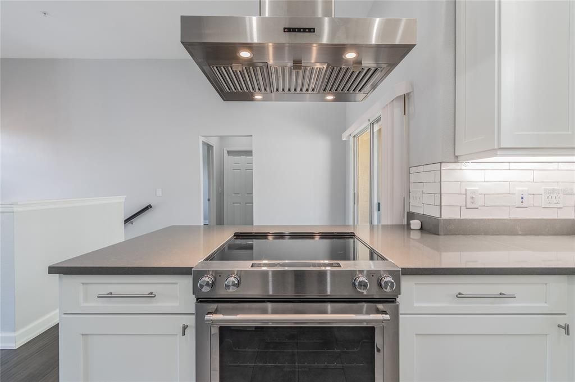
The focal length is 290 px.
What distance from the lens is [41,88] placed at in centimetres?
420

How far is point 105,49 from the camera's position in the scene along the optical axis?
12.8 feet

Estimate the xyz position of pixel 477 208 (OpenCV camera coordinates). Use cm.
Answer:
(109, 10, 169)

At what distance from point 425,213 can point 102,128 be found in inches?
172

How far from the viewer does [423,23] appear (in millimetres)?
1944

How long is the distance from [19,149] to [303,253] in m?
4.92

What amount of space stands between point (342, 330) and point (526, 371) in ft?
2.24

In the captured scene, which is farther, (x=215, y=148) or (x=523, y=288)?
(x=215, y=148)

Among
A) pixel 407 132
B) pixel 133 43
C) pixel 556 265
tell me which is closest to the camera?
pixel 556 265

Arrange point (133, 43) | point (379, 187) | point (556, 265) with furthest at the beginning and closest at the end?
point (133, 43) > point (379, 187) > point (556, 265)

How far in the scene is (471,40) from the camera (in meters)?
1.54

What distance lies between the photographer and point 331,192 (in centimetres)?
433

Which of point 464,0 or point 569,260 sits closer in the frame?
point 569,260

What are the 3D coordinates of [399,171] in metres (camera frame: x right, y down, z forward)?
(0.83, -0.15, 2.18)

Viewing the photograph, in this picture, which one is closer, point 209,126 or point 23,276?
point 23,276

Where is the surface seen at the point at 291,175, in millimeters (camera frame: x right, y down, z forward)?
(53, -230, 4309)

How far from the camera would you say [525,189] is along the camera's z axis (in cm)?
166

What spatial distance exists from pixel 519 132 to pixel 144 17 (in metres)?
3.55

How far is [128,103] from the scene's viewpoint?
4.21 metres

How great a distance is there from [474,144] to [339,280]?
106 centimetres

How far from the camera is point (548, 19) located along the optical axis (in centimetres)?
133

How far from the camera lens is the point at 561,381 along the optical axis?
106cm

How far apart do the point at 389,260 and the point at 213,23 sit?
1145 mm
